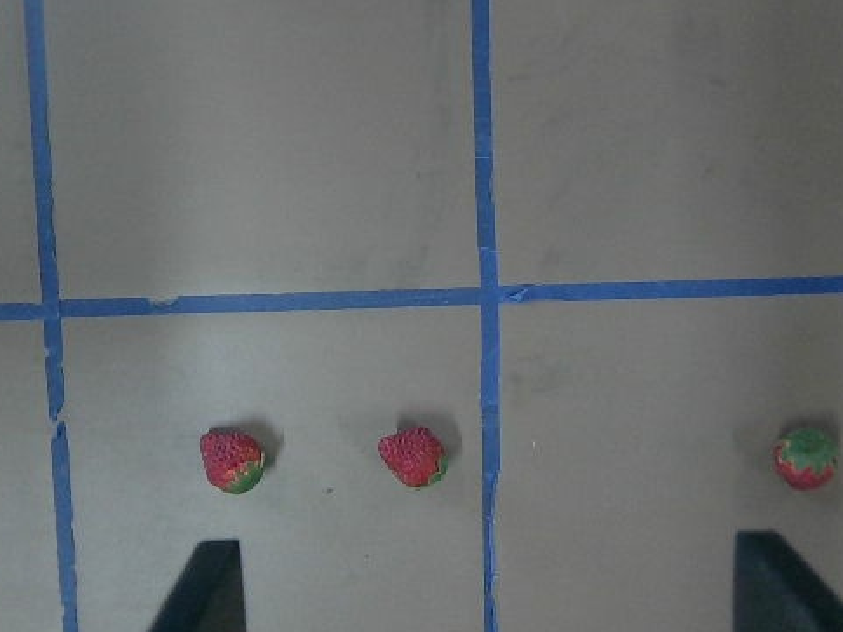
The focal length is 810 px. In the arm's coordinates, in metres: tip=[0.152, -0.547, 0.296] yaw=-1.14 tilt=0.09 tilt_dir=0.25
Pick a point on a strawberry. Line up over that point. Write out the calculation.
Strawberry: pixel (413, 453)
Going straight down, the gripper lands at: (442, 359)
Error right in the picture ≈ -0.017 m
Error up in the picture ≈ -0.046 m
Picture right, in the arm's axes = (cos(yaw), sin(yaw)) = (cos(-1.14), sin(-1.14)) = (0.418, -0.909)
Picture up, in the arm's axes = (-sin(yaw), cos(yaw)) = (0.909, 0.418)
Move = error right · picture right + error up · picture up = -0.017 · (0.418, -0.909) + (-0.046) · (0.909, 0.418) = (-0.049, -0.004) m
Target = tip + move = (0.152, -0.547) + (-0.049, -0.004) = (0.103, -0.551) m
Distance to move = √((-0.049)² + (-0.004)²) = 0.049 m
Lined up to begin with (within 0.02 m)? 0.049 ≥ 0.02, so no
